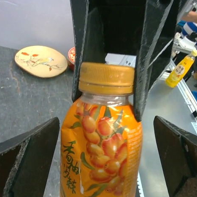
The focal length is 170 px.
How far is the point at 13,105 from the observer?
1.776 ft

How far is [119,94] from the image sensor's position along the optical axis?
107mm

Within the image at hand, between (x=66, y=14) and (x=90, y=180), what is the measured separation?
0.708 m

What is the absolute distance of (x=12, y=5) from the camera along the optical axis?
64.4 centimetres

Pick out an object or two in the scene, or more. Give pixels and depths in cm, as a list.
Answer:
- cap (106, 79): 10.4 cm

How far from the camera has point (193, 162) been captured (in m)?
0.076

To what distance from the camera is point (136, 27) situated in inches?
5.91

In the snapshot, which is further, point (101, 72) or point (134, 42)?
point (134, 42)

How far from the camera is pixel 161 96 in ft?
2.670

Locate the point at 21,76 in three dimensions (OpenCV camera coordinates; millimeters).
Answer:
(-288, -82, 631)

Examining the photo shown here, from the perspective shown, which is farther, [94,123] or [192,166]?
[94,123]

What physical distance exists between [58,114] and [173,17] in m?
0.495

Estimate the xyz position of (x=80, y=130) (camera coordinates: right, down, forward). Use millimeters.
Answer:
(-12, 21, 108)

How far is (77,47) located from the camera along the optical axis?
128 millimetres

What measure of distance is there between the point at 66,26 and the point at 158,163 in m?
0.655

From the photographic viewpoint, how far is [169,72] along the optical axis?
39.41 inches

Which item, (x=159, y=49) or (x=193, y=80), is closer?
(x=159, y=49)

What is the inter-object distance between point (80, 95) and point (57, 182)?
0.383 meters
